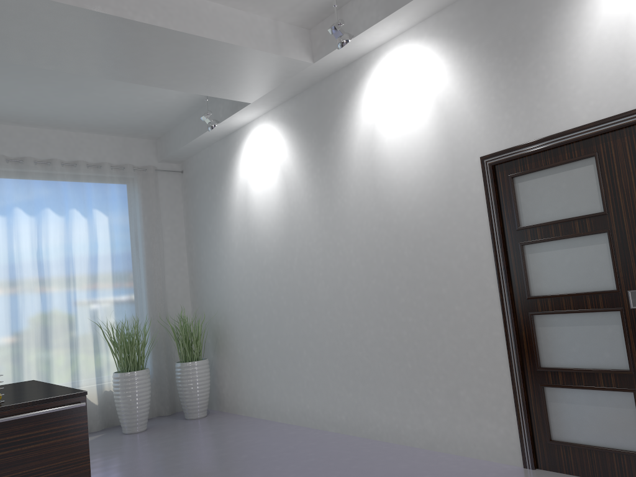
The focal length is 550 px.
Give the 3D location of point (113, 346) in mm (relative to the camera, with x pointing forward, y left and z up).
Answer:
(5926, 2195, -1166)

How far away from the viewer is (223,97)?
522 centimetres

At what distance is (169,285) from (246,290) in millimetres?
1455

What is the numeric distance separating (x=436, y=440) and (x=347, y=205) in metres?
2.03

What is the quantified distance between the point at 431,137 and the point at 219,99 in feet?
9.06

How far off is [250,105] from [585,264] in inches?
139

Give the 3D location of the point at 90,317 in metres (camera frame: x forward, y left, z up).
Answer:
(6.28, 2.60, -0.90)

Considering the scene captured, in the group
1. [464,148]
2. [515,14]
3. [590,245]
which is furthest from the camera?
[464,148]

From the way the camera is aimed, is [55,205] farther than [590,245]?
Yes

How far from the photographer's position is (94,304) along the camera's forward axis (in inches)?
251

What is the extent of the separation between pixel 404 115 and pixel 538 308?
1.78 metres

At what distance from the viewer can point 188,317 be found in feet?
23.5

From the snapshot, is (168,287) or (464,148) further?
(168,287)

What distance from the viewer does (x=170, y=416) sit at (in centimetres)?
664

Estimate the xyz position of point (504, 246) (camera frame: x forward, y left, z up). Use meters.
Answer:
(3.65, -1.23, -0.05)

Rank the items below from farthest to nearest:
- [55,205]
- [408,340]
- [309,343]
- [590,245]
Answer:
1. [55,205]
2. [309,343]
3. [408,340]
4. [590,245]

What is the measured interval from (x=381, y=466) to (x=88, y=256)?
4.22 meters

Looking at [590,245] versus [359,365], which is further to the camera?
[359,365]

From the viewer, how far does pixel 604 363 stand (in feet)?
10.5

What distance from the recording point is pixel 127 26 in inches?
149

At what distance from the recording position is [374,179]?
15.0ft

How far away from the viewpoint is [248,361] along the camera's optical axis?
612 centimetres

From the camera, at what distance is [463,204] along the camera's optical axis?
389cm
